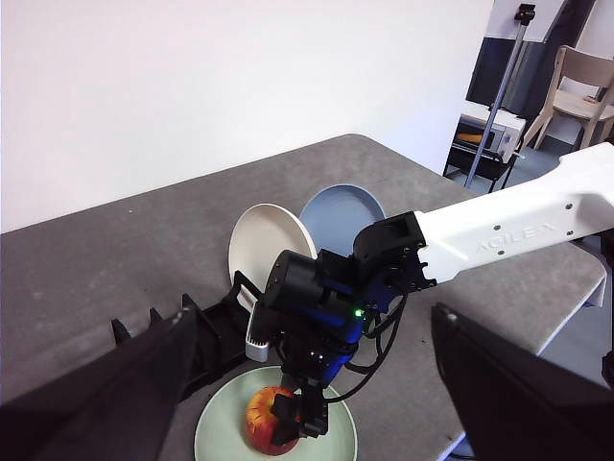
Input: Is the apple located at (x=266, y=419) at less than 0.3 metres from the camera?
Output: No.
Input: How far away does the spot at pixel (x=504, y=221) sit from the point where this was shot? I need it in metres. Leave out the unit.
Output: 0.388
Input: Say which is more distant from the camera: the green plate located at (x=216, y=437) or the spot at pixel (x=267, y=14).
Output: spot at pixel (x=267, y=14)
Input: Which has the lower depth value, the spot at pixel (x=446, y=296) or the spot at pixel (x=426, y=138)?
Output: spot at pixel (x=446, y=296)
